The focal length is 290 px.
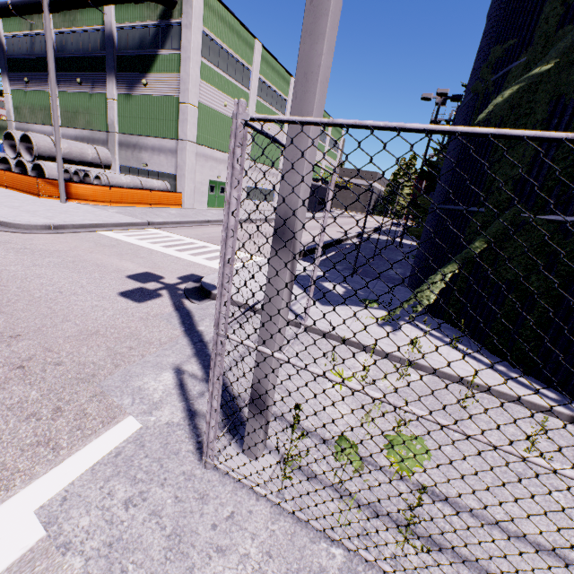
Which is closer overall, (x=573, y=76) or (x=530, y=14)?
(x=573, y=76)

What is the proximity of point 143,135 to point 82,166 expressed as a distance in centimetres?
546

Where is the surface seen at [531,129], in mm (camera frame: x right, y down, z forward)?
(4753, -3061, 5582)

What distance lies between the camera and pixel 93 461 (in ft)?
9.27

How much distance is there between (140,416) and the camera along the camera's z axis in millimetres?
3404

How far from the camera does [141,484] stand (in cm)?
258

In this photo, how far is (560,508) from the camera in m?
3.01

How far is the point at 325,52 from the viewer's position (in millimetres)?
1804

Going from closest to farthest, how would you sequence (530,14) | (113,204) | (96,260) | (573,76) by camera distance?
(573,76) → (530,14) → (96,260) → (113,204)

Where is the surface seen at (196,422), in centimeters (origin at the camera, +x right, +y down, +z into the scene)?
(-104, 157, 331)

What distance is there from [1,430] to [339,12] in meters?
4.77

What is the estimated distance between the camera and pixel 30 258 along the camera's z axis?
7750 mm

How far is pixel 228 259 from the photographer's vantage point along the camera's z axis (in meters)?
2.15

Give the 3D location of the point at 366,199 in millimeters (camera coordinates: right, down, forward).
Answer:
(21606, -23804, 78125)

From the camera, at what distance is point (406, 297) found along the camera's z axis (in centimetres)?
895

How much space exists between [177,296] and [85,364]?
2.93 meters

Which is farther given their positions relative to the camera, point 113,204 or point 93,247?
point 113,204

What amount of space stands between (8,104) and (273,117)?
4437 cm

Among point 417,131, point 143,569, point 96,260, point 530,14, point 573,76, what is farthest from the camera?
point 96,260

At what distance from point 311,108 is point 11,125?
44271mm

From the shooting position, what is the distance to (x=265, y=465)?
9.33 feet

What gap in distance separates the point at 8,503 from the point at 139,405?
4.26 ft

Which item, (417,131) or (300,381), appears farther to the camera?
(300,381)
